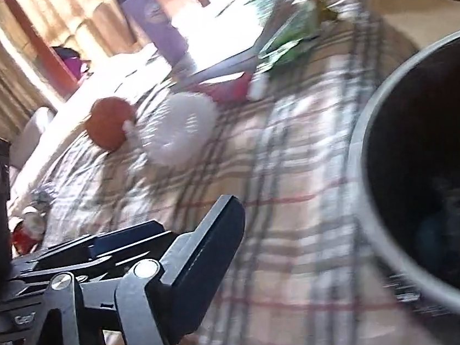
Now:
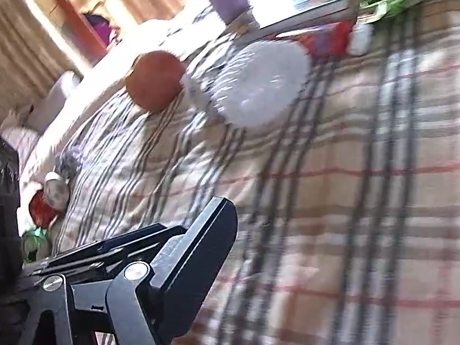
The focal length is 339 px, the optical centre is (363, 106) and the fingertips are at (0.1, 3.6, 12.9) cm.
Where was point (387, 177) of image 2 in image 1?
[256, 207]
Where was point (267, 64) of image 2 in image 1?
[181, 114]
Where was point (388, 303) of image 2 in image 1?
[247, 302]
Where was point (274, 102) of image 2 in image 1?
[190, 144]
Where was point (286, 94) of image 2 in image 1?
[200, 137]
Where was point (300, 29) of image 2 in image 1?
[219, 77]
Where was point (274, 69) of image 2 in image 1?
[188, 117]
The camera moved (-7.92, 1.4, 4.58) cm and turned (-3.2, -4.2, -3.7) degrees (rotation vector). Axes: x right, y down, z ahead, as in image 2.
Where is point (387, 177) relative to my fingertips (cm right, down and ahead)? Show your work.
Same point in image 1: (256, 207)
Lens distortion: too large to triangulate
Depth ~ 19.7 cm
Right of the camera = (x - centre x) * depth / focal length = (387 - 363) * 19.7 / 339 = 1.4 cm
Down from the camera = (y - centre y) * depth / focal length = (177 - 106) * 19.7 / 339 = 4.1 cm
Offset = (right, down, depth) - fingertips = (1.4, 4.1, 19.7) - (0.1, 3.6, 12.9) = (1.3, 0.5, 6.8) cm
Between the fingers? no
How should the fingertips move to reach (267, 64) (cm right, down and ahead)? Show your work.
Same point in image 1: (181, 114)
Lens distortion: too large to triangulate
Depth ~ 26.4 cm
Right of the camera ~ -7.7 cm
Down from the camera ~ -3.4 cm
Offset = (right, down, depth) - fingertips = (-7.7, -3.4, 26.4) - (0.1, 3.6, 12.9) = (-7.8, -7.0, 13.5) cm
Between the fingers? no
